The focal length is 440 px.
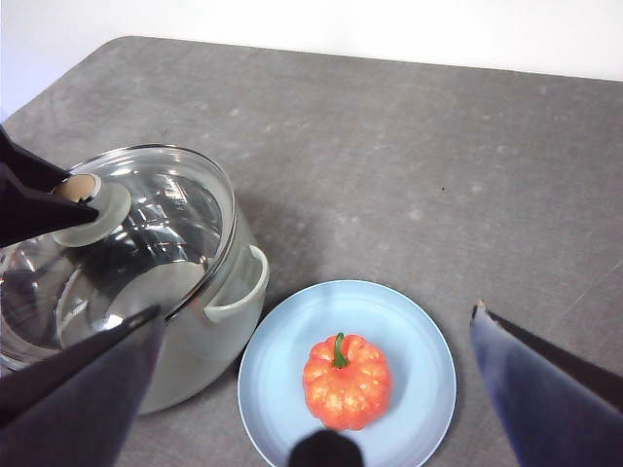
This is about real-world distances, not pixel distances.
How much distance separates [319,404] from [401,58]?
62.3 centimetres

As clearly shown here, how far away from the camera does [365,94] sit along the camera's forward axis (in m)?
0.719

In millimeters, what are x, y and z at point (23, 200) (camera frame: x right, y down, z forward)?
(-195, -21, 290)

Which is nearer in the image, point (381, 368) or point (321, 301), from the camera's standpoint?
point (381, 368)

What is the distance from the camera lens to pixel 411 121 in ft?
2.161

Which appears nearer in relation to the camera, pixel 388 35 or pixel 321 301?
pixel 321 301

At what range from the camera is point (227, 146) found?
0.675 meters

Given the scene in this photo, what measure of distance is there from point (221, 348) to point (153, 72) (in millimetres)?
657

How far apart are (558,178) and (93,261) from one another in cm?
55.8

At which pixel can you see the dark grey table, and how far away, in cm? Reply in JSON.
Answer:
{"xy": [409, 146], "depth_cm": 62.4}

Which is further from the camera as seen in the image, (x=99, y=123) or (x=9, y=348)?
(x=99, y=123)

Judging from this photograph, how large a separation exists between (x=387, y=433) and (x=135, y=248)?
33.7 cm

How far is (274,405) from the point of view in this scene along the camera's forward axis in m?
0.414

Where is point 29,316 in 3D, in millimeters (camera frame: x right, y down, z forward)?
(-265, 77, 403)

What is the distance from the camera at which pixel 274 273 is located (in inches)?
20.23

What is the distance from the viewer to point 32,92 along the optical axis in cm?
123.2

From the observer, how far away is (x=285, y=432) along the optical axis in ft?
1.302

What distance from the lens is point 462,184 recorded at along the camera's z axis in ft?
1.854
